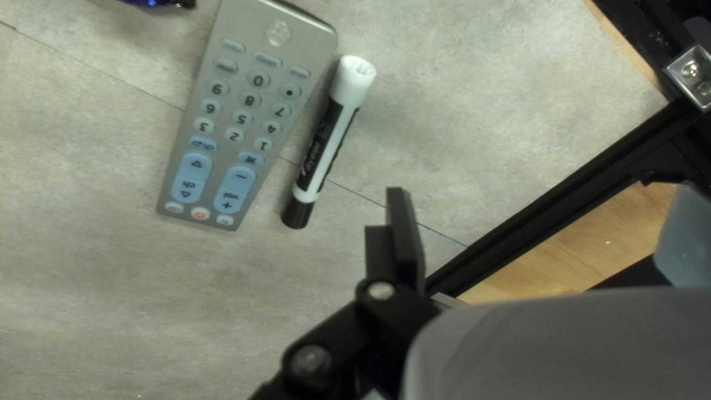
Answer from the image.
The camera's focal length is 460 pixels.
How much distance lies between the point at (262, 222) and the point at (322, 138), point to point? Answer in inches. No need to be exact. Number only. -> 4
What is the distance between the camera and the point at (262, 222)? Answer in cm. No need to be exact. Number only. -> 31
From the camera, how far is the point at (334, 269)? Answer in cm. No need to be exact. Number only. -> 36
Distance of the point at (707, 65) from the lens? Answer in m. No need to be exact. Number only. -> 0.23
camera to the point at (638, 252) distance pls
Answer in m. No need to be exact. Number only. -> 0.37
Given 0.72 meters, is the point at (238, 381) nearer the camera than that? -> Yes.
